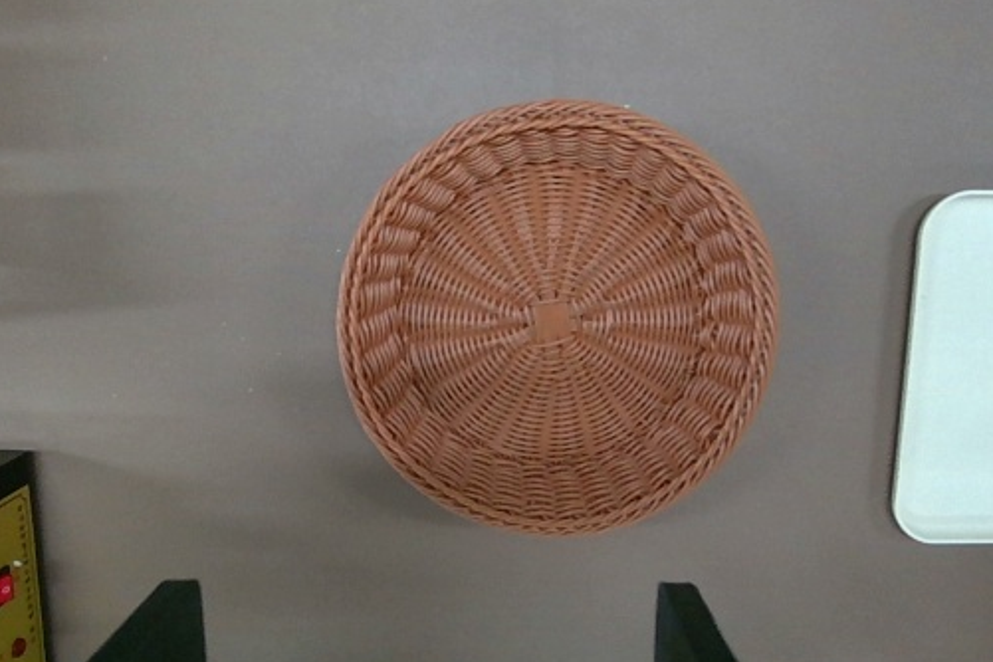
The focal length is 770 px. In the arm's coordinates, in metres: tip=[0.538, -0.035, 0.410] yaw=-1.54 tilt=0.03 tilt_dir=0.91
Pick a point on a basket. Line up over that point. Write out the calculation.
Basket: at (557, 318)
Spot straight below the gripper: (484, 338)
Offset right in the picture ~ 0.052 m
Offset up in the picture ~ 0.015 m
Picture right, in the arm's axes = (cos(yaw), sin(yaw)) = (cos(-1.54), sin(-1.54)) = (0.031, -1.000)
Picture up, in the arm's axes = (-sin(yaw), cos(yaw)) = (1.000, 0.031)
Move = offset right * picture right + offset up * picture up = 0.052 * (0.031, -1.000) + 0.015 * (1.000, 0.031) = (0.017, -0.052) m
New position = tip + move = (0.538, -0.035) + (0.017, -0.052) = (0.555, -0.087) m
Distance to move = sqrt(0.017**2 + (-0.052)**2) = 0.055 m
Lined up already (within 0.02 m)? 0.055 >= 0.02, so no
